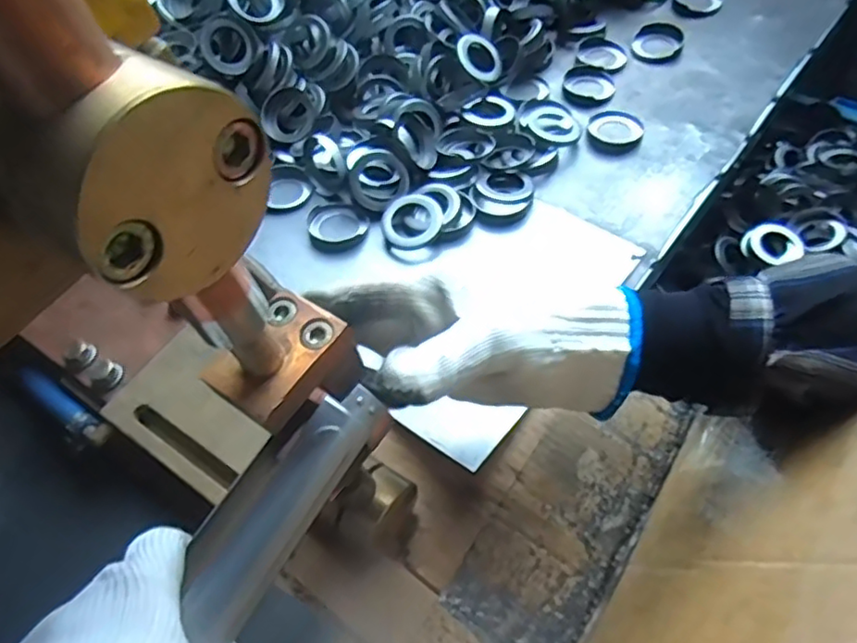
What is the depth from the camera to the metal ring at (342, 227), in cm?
54.9
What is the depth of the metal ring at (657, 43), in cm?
67.2
